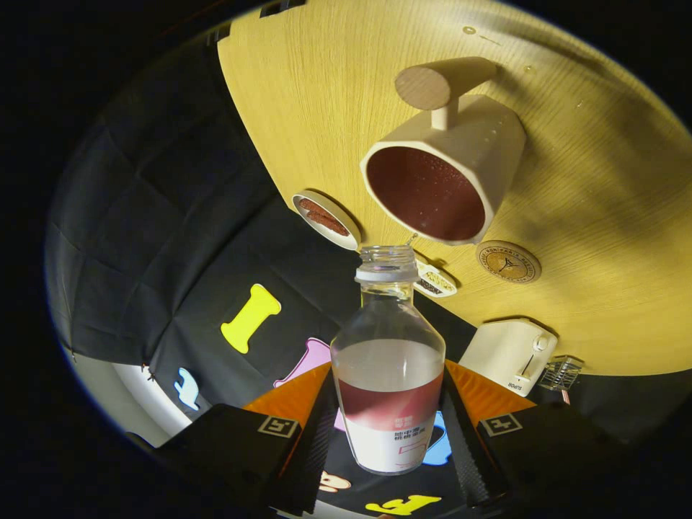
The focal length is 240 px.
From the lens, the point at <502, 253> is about 25 centimetres away.
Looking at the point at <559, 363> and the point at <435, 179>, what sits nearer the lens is the point at <435, 179>.
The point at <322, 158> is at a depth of 39 centimetres.
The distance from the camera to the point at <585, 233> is 13 centimetres.
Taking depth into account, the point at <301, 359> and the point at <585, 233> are 80 centimetres apart.
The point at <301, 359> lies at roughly 71 centimetres from the camera.
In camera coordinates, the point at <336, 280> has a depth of 79 centimetres.
